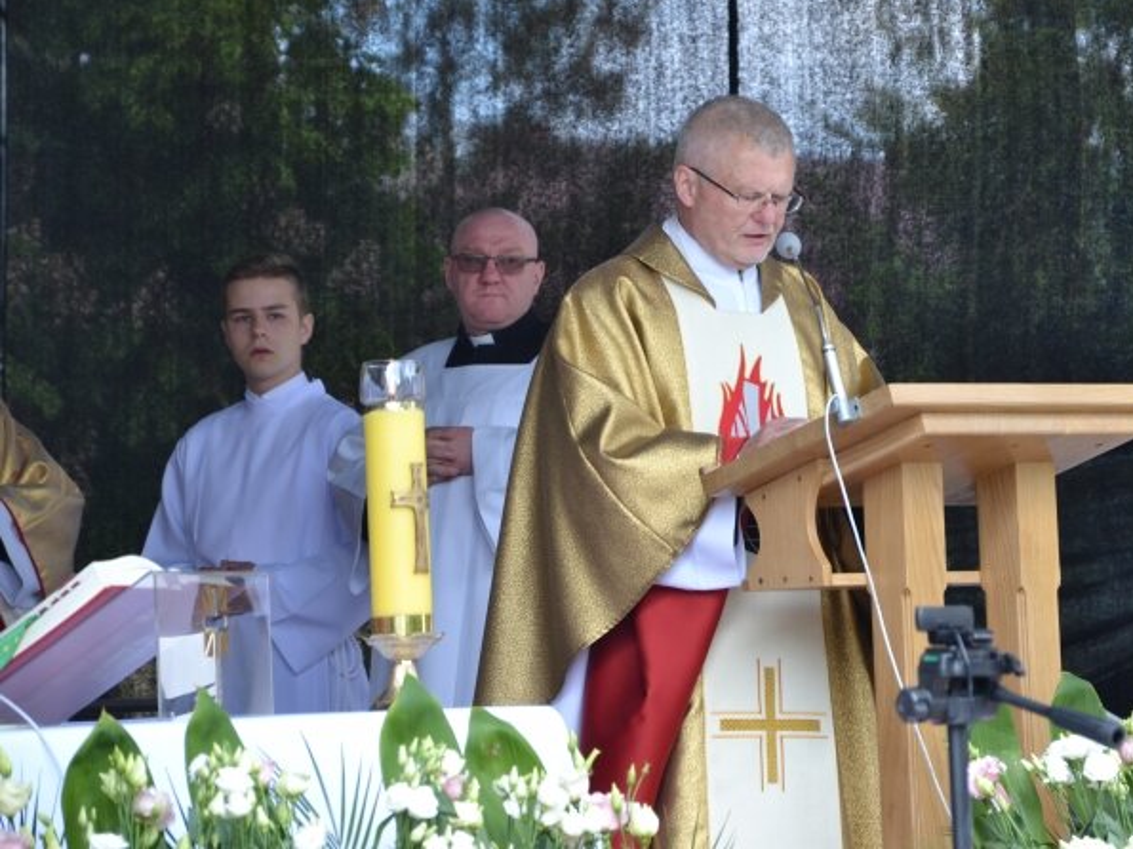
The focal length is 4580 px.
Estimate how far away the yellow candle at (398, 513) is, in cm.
606.2
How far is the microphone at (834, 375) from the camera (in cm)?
717.4
